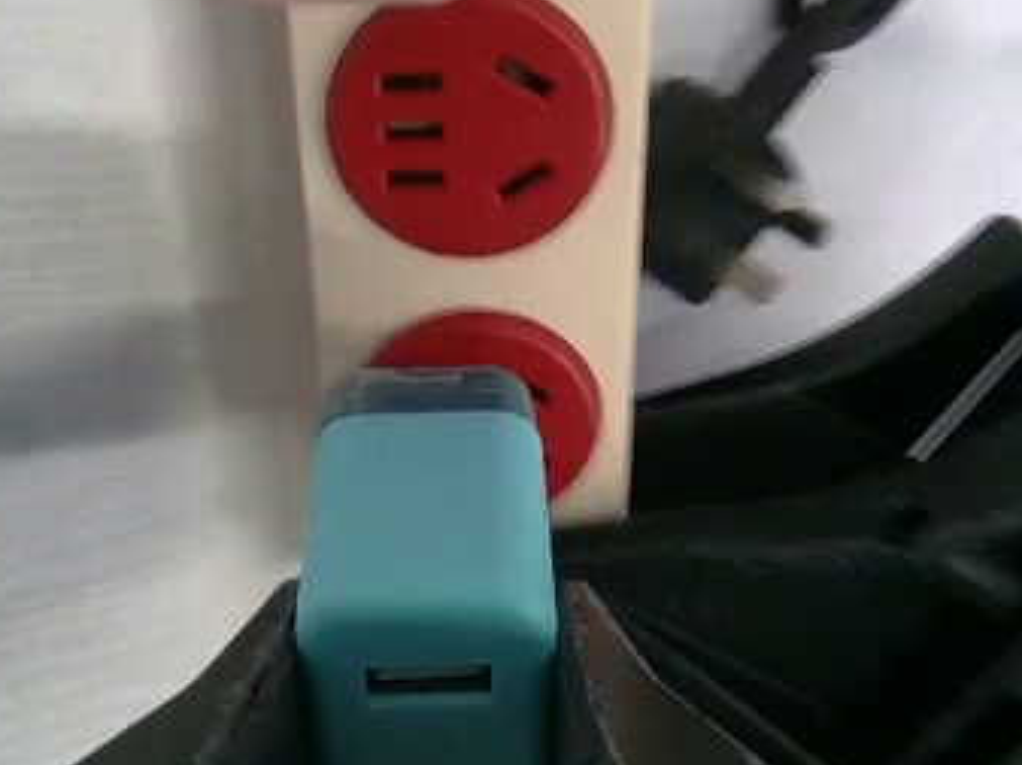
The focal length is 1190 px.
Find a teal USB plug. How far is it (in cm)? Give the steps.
Location: (426, 599)
Edge pixels: (295, 618), (555, 611)
Apparent size = √((555 − 295)² + (618 − 611)²) = 260 px
Actual size ≈ 2.6 cm
Distance = focal length × actual size / apparent size = 1190 × 2.6 / 260 = 11.9 cm
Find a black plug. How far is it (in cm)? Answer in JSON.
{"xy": [717, 174], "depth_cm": 21.8}
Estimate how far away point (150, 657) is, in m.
0.20
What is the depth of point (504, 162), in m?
0.14
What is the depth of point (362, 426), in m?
0.14
